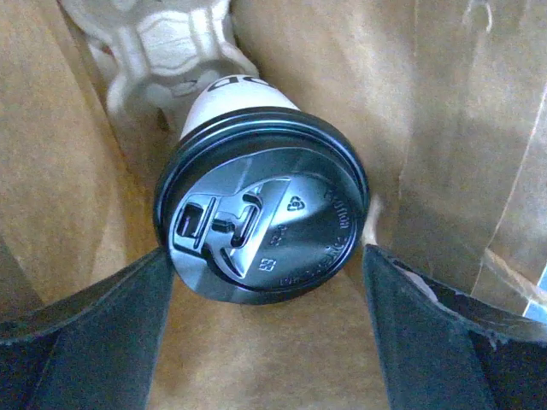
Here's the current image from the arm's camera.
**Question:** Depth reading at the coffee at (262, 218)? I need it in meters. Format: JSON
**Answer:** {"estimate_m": 0.123}

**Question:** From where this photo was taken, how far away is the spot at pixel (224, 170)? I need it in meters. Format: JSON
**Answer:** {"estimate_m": 0.114}

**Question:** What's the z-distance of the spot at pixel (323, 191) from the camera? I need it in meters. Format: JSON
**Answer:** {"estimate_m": 0.122}

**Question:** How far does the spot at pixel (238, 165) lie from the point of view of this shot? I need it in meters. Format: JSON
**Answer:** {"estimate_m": 0.115}

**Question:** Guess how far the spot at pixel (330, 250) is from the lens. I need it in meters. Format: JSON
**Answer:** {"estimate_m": 0.128}

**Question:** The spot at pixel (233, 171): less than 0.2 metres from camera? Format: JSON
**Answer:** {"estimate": true}

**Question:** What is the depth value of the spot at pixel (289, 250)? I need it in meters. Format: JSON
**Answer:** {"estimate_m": 0.127}

